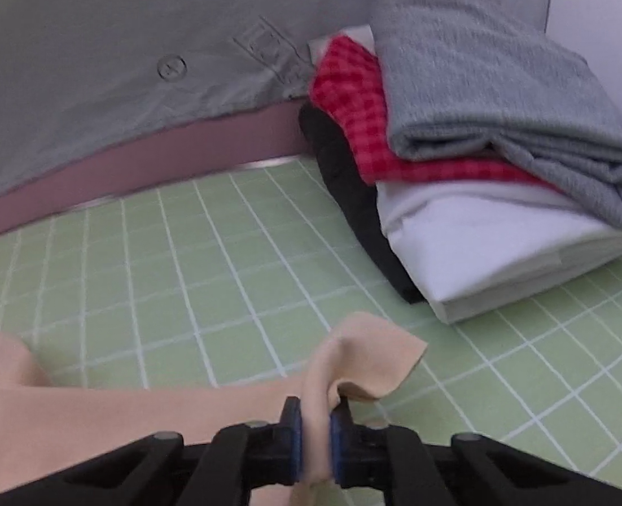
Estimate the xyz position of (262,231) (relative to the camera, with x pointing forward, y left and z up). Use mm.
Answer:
(342, 39, 18)

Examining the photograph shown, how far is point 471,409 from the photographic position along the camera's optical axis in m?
0.203

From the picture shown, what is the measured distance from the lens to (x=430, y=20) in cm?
29.5

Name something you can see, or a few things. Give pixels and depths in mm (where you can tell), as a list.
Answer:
- sleeve cuff (367, 356)
- grey cloth backdrop (84, 24): 314 mm

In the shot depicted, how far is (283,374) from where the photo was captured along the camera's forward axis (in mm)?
224

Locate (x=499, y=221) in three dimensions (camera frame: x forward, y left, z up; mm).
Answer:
(229, -110, 20)

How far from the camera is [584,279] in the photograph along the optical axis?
298mm

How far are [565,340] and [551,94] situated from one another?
0.593 ft

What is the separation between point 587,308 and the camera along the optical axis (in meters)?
0.269

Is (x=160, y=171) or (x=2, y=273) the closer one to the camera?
(x=2, y=273)

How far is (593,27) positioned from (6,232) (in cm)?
66.0

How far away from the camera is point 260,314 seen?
10.33 inches

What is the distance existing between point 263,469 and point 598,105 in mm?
353

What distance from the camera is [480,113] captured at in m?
0.223

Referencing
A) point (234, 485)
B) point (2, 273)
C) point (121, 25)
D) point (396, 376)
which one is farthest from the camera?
point (121, 25)

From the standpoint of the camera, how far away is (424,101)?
0.238 m

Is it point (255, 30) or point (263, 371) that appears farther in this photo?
point (255, 30)

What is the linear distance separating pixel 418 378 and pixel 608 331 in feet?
0.528
